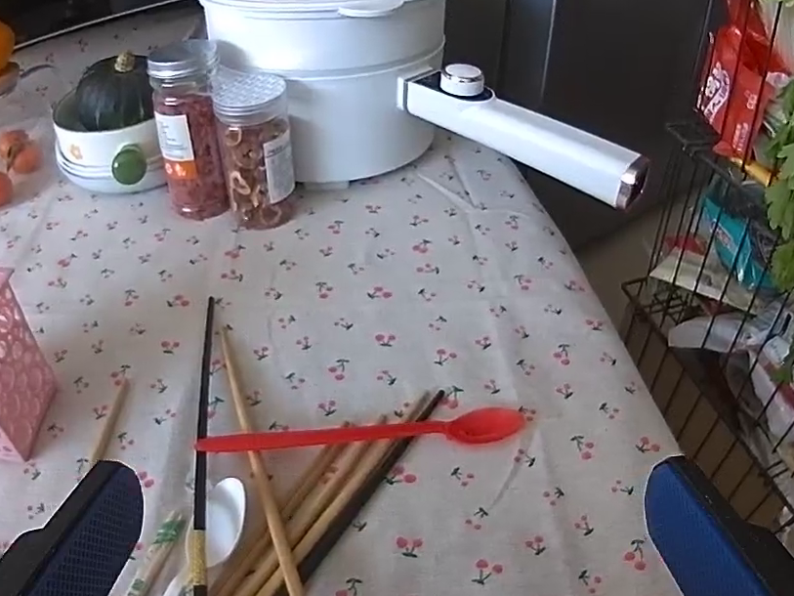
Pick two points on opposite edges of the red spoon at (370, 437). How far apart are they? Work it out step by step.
Physical size ≈ 17.2 cm
Edge pixels: (230, 452), (525, 421)
Size in the image = √((525 - 230)² + (452 - 421)²) = 297 px
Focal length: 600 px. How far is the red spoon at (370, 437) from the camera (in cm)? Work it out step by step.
Distance from the camera = focal length × physical size / size in the image = 600 × 17.2 / 297 = 34.7 cm
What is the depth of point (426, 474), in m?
0.328
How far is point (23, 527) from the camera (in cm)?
28.1
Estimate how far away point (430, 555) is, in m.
0.290
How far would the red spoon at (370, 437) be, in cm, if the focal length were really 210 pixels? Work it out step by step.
Distance from the camera = focal length × physical size / size in the image = 210 × 17.2 / 297 = 12.2 cm
